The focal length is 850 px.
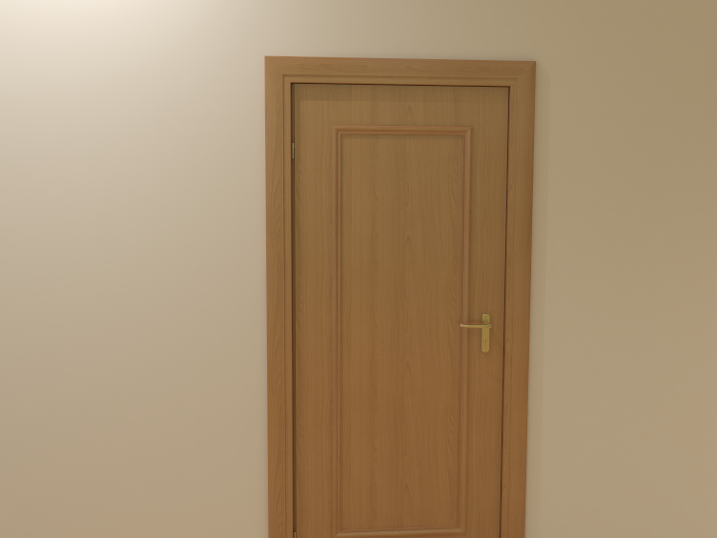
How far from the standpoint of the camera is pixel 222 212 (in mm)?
3223

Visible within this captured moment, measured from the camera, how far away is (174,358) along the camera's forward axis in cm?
329

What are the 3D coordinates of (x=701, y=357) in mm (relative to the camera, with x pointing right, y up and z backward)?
(1398, -360, -3395)

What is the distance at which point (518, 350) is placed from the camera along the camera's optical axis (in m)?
3.33

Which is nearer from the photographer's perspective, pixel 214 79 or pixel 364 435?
pixel 214 79

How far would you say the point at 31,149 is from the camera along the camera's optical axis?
3.16 metres

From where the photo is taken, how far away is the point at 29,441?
130 inches

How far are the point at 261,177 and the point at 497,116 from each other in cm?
93

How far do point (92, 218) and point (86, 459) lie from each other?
3.03 feet

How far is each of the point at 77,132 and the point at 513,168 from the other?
1.64 metres

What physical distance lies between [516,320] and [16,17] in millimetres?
2174

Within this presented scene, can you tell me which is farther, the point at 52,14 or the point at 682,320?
the point at 682,320

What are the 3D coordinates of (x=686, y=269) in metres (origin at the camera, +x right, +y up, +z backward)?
(1.32, 0.00, -3.34)

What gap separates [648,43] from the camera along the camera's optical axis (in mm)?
3215

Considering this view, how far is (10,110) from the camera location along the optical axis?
3137 millimetres

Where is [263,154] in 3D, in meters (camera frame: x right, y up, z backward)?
(-0.36, 0.43, -3.20)

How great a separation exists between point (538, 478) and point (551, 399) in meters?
0.33

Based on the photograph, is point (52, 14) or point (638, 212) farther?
point (638, 212)

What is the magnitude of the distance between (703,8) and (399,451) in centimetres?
212

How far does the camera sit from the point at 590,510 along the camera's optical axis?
3.46 metres

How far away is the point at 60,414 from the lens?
330 centimetres
